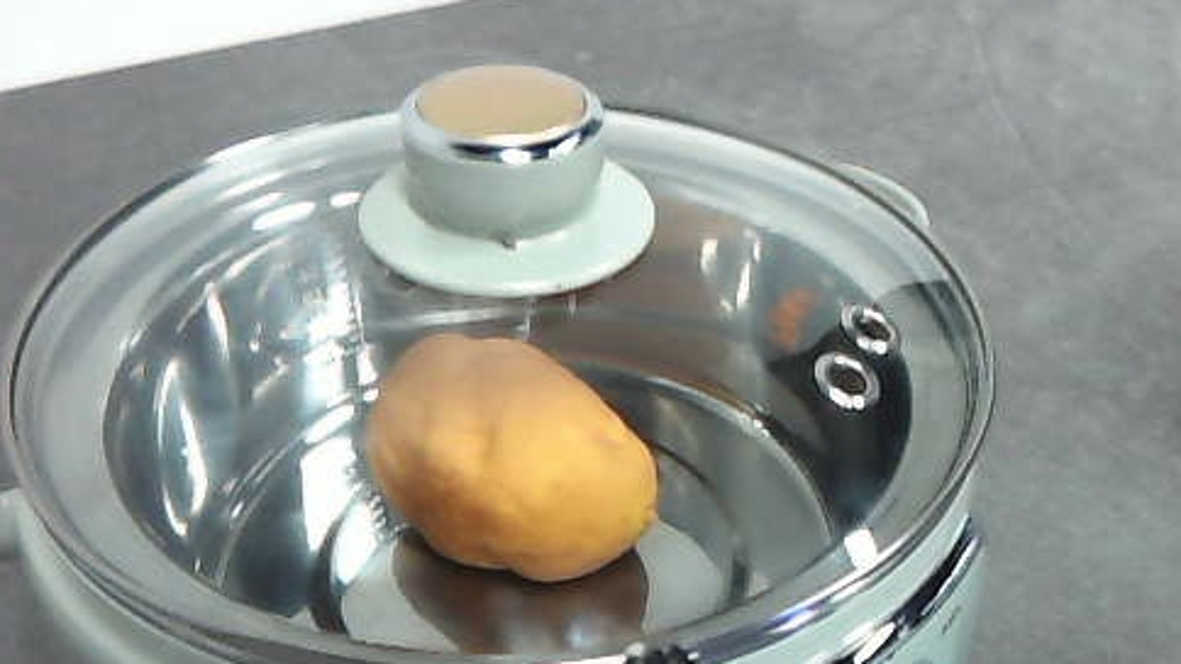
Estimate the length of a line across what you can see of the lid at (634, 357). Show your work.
Actual size ≈ 23.2 cm
Edges: (17, 465), (969, 300)
Size in pixels = √((969 − 17)² + (465 − 300)²) = 966 px
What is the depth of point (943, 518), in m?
0.242
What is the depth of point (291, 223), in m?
0.336
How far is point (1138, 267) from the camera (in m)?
0.575
